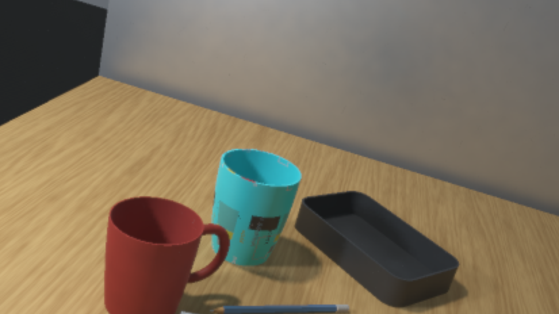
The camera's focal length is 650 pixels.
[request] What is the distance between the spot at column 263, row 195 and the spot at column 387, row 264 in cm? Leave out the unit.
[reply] 20
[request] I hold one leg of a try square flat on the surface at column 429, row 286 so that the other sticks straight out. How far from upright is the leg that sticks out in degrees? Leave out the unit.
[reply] 90
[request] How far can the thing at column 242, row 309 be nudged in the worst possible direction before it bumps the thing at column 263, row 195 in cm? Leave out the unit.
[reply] 7
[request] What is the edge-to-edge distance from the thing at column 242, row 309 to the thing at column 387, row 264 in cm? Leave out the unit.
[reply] 5
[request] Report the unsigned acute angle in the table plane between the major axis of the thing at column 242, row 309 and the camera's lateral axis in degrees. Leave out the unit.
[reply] 19
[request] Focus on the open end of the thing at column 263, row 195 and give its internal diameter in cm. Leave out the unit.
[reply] 8
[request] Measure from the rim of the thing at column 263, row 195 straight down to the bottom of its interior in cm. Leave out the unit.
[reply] 9
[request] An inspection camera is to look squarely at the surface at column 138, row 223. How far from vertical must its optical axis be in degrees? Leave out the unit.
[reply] 86
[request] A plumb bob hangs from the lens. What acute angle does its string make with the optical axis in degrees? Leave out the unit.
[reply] 68
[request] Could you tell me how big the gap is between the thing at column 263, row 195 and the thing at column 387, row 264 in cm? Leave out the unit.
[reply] 5
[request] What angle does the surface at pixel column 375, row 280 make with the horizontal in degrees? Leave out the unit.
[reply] 90
